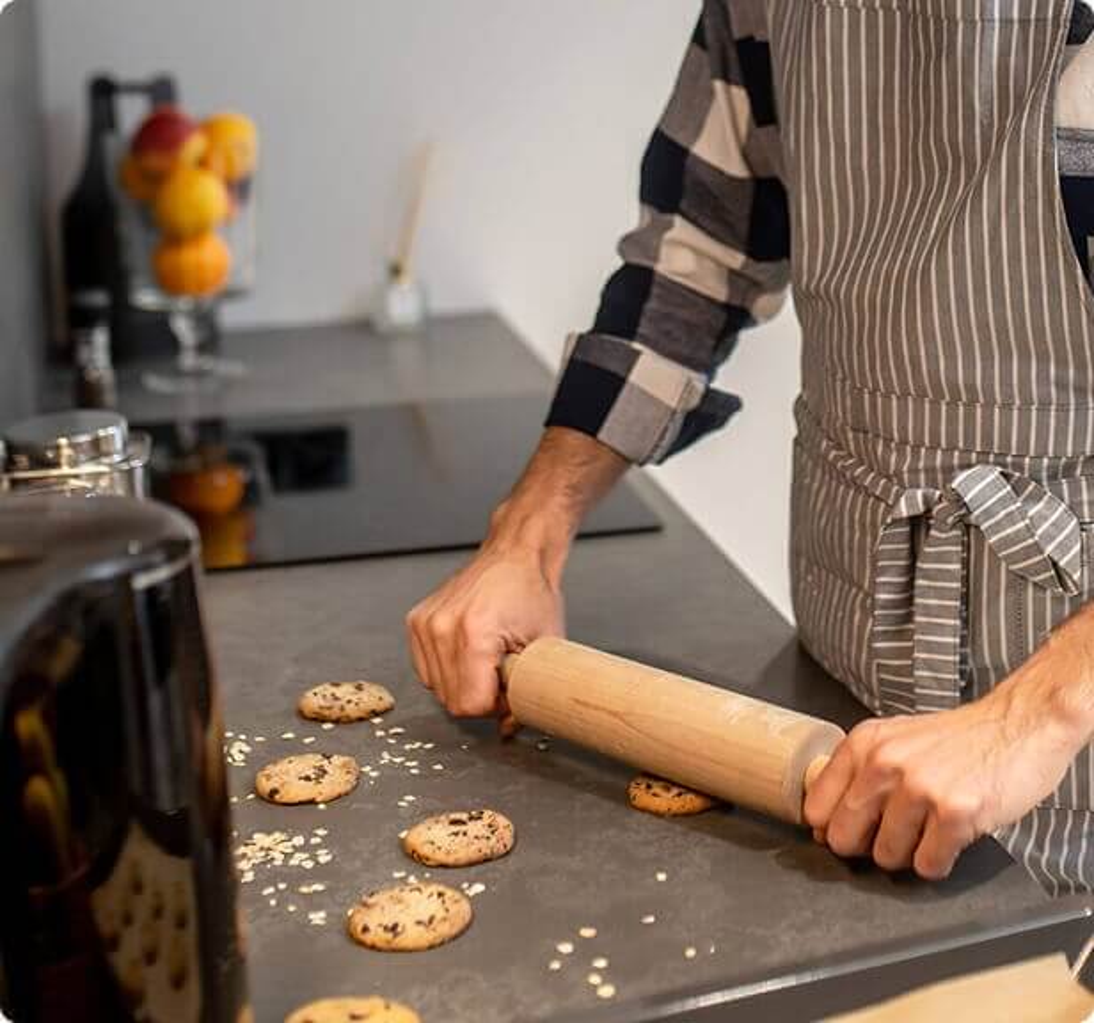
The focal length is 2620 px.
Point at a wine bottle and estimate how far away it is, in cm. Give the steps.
Position in the image: (93, 228)
Endpoints: (71, 356), (100, 79)
Apparent size = sqrt((100 - 71)**2 + (356 - 79)**2) = 279 px
True size ~ 30.1 cm
Distance from the camera = focal length * true size / apparent size = 2620 * 30.1 / 279 = 282.7 cm
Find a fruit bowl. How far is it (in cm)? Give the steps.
Position in the image: (187, 231)
Endpoints: (176, 107), (190, 388)
Apparent size = sqrt((190 - 176)**2 + (388 - 107)**2) = 281 px
True size ~ 29.4 cm
Distance from the camera = focal length * true size / apparent size = 2620 * 29.4 / 281 = 274.1 cm
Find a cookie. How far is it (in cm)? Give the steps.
Position in the image: (409, 917)
Endpoints: (350, 926), (469, 910)
Apparent size = sqrt((469 - 350)**2 + (926 - 910)**2) = 120 px
True size ~ 7.2 cm
Distance from the camera = focal length * true size / apparent size = 2620 * 7.2 / 120 = 157.2 cm
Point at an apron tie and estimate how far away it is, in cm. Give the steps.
Position in the image: (942, 574)
Endpoints: (878, 684), (1030, 480)
Apparent size = sqrt((1030 - 878)**2 + (684 - 480)**2) = 254 px
True size ~ 17.6 cm
Distance from the camera = focal length * true size / apparent size = 2620 * 17.6 / 254 = 181.5 cm
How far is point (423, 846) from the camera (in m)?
1.646
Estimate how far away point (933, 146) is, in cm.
180.2
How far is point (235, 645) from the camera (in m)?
1.969
